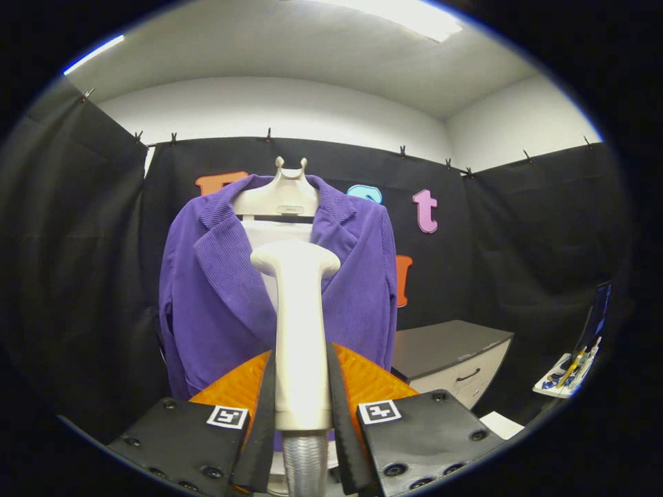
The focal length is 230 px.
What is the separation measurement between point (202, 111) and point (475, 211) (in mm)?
2271

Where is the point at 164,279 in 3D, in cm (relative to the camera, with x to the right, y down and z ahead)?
(-27.8, 5.9, 30.1)

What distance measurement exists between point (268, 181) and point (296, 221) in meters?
0.12

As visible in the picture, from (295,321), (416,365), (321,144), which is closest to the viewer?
(295,321)

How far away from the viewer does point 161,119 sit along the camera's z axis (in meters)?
1.17

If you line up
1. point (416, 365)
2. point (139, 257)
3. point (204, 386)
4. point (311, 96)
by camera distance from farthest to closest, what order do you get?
point (311, 96), point (139, 257), point (416, 365), point (204, 386)

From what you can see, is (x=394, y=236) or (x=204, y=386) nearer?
(x=204, y=386)

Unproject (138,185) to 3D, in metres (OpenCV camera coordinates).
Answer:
(-0.978, -0.399, 0.806)

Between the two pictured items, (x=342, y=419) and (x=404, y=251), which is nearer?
(x=342, y=419)

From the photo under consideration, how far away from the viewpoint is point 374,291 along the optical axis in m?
0.40

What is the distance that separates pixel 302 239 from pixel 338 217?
7.8cm

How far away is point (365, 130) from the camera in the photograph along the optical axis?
1.72 meters

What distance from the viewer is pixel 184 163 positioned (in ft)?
3.17

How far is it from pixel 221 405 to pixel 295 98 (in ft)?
7.28

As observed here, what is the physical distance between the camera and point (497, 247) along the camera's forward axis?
3.878 feet

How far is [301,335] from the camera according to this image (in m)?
0.12

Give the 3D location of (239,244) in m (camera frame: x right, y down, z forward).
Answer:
(-0.148, -0.009, 0.344)

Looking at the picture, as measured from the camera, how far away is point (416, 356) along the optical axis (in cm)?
51.9

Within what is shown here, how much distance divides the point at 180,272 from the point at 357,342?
1.089 feet

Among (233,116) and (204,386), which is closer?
(204,386)

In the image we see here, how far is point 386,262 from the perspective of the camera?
426 mm

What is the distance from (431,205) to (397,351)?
1.05 meters

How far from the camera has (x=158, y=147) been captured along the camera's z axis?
0.91 metres
